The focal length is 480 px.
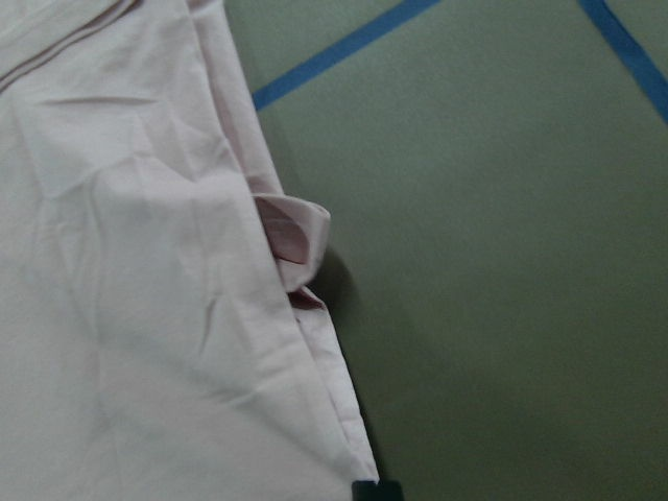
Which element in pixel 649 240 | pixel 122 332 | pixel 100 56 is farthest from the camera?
pixel 100 56

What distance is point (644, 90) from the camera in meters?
0.200

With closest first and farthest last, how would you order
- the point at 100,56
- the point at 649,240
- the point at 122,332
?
the point at 649,240, the point at 122,332, the point at 100,56

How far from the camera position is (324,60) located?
0.233 meters

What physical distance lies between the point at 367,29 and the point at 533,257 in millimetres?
130

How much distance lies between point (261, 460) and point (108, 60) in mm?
212

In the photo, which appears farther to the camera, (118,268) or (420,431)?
(118,268)

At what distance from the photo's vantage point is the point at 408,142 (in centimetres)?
21.8

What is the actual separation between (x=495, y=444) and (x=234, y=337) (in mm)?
117

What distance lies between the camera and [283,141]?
0.231 metres

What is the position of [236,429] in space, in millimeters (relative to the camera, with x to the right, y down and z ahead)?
(-43, 78, 209)

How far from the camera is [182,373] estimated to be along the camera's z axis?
21.9 centimetres

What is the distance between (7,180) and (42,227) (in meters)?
0.038

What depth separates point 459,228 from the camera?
20.8 cm

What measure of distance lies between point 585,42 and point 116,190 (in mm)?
224

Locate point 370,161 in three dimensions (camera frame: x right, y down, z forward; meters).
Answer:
(0.016, -0.040, 0.221)

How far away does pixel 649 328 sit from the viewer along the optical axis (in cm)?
18.8

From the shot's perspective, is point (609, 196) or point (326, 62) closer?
point (609, 196)

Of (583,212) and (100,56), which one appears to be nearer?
(583,212)

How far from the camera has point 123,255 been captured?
0.764 ft

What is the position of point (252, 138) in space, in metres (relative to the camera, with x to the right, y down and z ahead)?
(-0.040, -0.053, 0.232)

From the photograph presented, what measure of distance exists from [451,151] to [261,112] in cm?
9.3

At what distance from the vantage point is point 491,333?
0.200m
